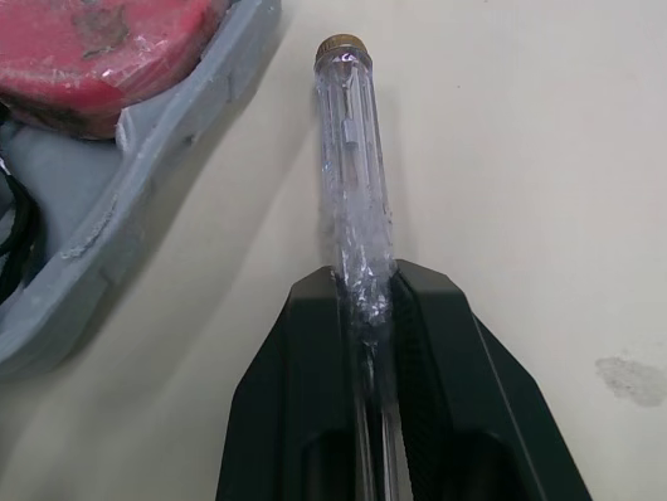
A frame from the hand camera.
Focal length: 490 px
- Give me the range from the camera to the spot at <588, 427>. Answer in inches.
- About 3.6 inches from the camera.
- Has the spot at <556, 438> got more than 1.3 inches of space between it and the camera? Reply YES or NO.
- YES.
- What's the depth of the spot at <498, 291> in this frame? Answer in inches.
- Maybe 4.0 inches.
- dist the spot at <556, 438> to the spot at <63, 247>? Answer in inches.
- Straight line: 3.2 inches.
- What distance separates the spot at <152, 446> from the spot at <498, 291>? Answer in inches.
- Estimated: 2.9 inches.
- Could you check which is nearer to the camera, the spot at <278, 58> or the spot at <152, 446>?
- It looks like the spot at <152, 446> is nearer.
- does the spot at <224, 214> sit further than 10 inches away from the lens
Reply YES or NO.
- NO.
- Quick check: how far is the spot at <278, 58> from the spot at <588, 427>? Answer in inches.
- Around 4.2 inches, point to point.
